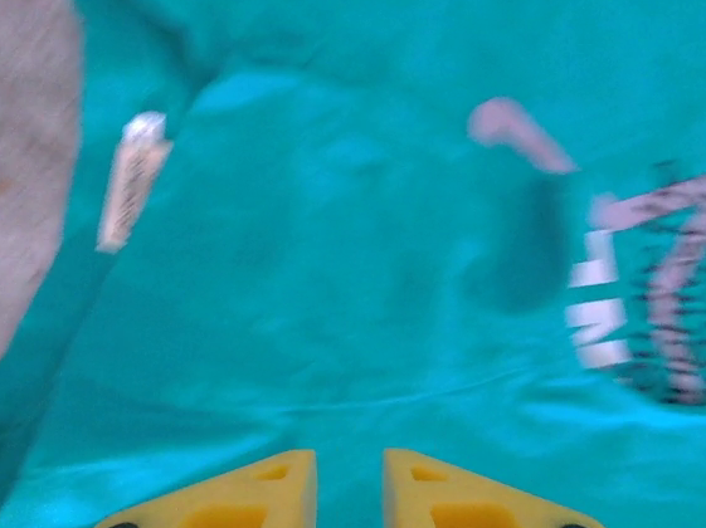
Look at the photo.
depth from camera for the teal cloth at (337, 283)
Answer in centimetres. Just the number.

18.0

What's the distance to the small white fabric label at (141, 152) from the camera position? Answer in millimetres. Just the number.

171

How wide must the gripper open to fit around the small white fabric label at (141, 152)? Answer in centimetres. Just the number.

1.4

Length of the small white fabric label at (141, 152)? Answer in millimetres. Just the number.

52

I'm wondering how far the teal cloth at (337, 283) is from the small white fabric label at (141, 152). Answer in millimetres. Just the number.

82

